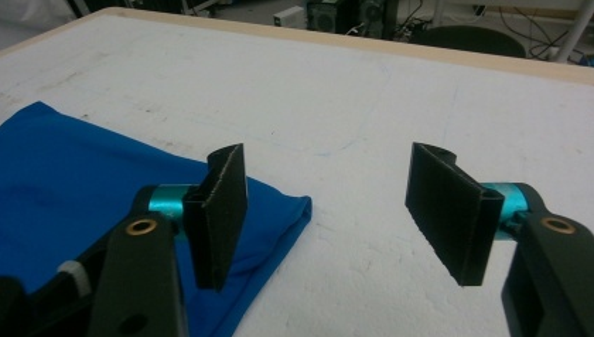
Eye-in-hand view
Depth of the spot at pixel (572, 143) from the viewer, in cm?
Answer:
25.2 centimetres
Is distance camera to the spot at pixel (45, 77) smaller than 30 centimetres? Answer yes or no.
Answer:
no
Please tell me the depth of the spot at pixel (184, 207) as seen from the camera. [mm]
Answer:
73 millimetres
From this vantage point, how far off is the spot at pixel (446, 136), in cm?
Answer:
27.1 centimetres
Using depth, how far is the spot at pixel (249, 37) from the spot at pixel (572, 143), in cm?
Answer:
40.4 centimetres
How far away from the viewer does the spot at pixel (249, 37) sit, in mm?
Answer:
461 millimetres
